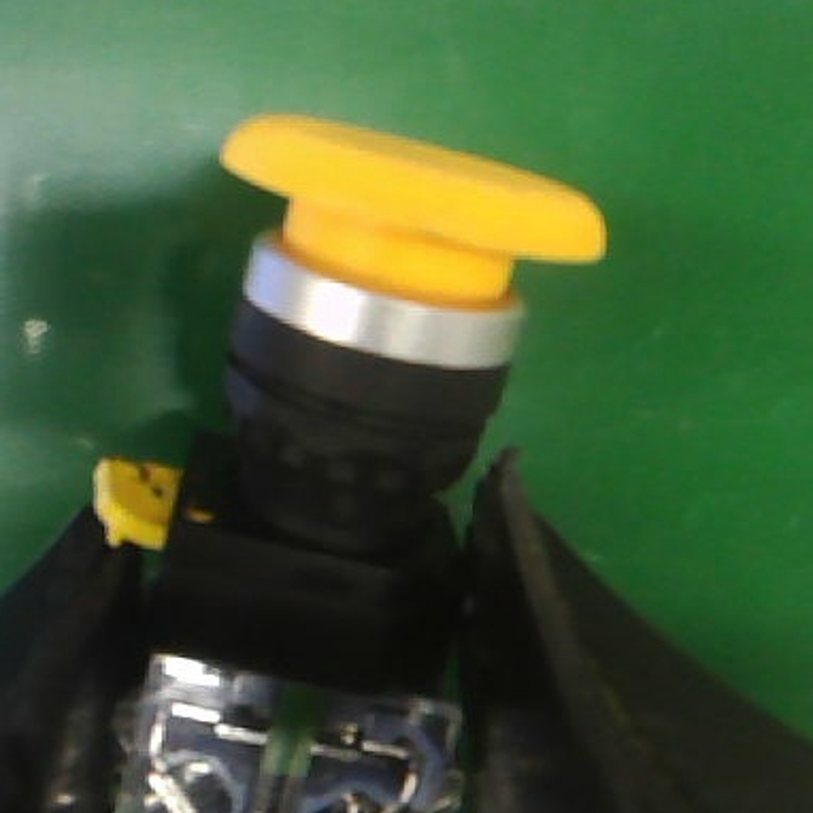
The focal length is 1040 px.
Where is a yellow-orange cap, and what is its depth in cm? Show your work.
Position in the image: (399, 216)
Edges: (244, 178), (576, 261)
Size in the image = sqrt((576 - 244)**2 + (261 - 178)**2) = 342 px
Physical size ~ 3.5 cm
Distance from the camera = focal length * physical size / size in the image = 1040 * 3.5 / 342 = 10.6 cm
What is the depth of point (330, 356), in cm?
10.3
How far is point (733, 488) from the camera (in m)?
0.156
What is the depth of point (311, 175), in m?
0.101
